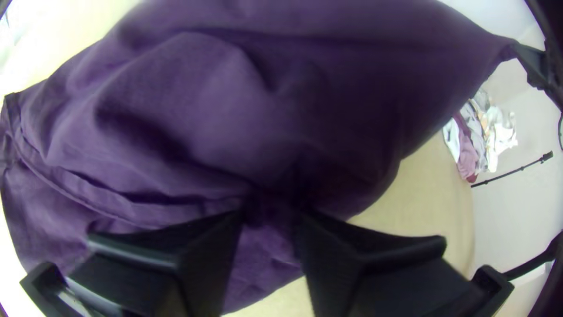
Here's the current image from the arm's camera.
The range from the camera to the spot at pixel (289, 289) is 13.6 centimetres.
